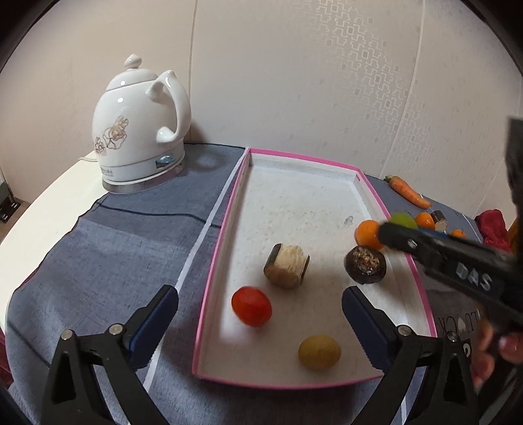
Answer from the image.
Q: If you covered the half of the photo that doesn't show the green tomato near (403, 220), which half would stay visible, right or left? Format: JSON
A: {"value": "right"}
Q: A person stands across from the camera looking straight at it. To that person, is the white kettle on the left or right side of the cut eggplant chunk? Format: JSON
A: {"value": "right"}
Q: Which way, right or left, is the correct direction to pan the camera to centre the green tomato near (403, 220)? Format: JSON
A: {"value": "right"}
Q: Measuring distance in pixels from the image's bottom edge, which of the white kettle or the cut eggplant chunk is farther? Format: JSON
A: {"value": "the white kettle"}
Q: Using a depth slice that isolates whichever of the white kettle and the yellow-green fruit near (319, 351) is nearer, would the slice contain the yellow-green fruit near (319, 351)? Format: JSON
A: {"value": "yes"}
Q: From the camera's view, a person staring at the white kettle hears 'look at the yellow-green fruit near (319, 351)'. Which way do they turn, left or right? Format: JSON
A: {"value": "right"}
